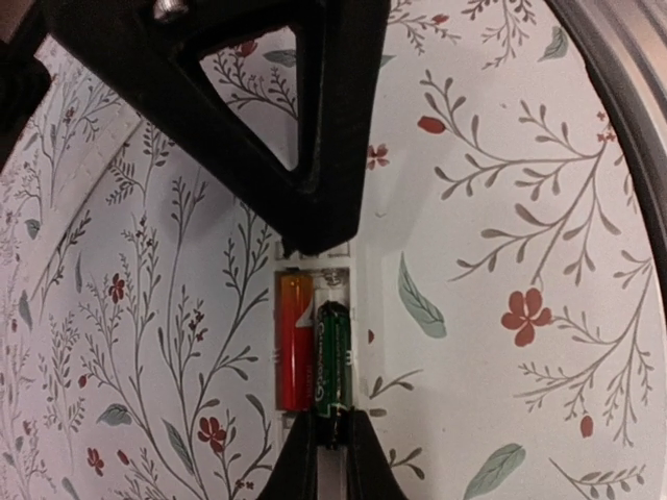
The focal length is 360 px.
* **the red battery located at column 294, row 338 depth estimate:** 4 in
* **the dark green battery located at column 334, row 359 z distance from camera:** 4 in
* **more distant of point column 512, row 433 / point column 445, row 161:** point column 445, row 161
* **point-to-point distance point column 538, row 461–the dark green battery located at column 334, row 359:** 3 in
